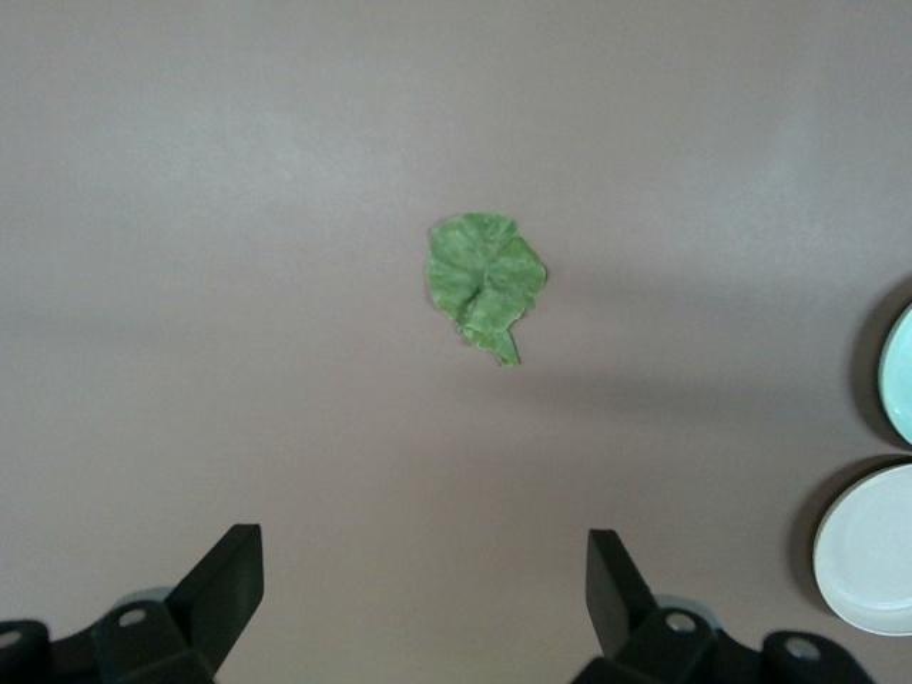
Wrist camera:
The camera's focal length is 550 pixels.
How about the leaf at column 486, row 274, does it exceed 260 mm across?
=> No.
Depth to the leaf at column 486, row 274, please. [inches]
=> Around 20.5 in.
